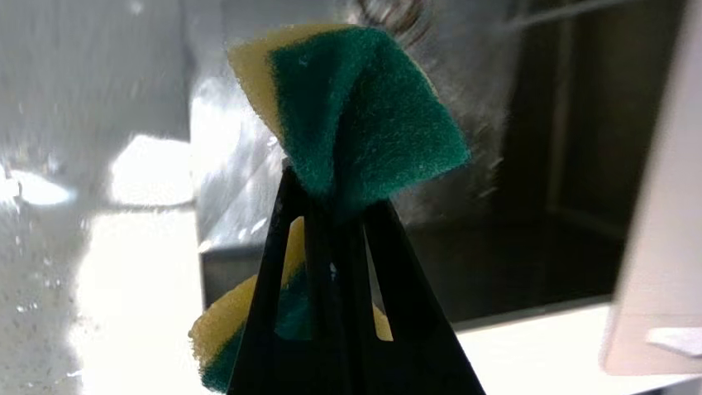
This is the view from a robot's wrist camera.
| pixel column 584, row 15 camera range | 0.65m. |
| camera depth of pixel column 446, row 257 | 0.58m. |
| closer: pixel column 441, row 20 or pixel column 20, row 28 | Pixel column 20, row 28. |
